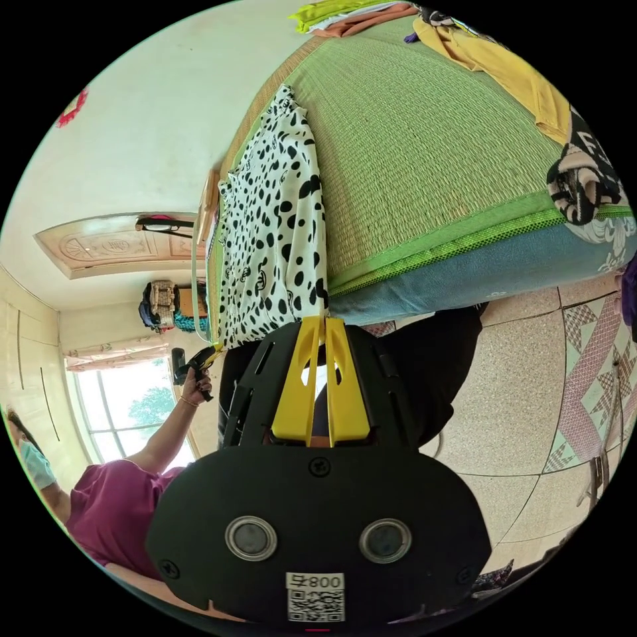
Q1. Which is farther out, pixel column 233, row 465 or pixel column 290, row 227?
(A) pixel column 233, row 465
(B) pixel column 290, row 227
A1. (B) pixel column 290, row 227

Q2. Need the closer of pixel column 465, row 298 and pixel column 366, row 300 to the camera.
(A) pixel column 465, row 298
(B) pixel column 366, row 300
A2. (A) pixel column 465, row 298

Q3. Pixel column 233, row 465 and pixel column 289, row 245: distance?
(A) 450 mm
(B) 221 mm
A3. (B) 221 mm

